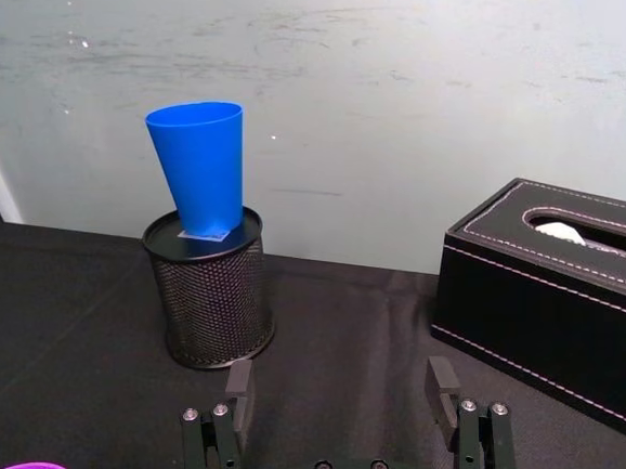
the point at [102, 349] distance from viewpoint: 0.34 m
viewer distance to the point at [487, 164]: 0.60 m
distance between the point at [487, 164] and the point at [102, 349]: 0.53 m
the point at [597, 255] compared to the point at [539, 73], nearer: The point at [597, 255]
the point at [115, 402] depth value: 0.29 m
far object the point at [616, 85] vs the point at [150, 172]: The point at [150, 172]
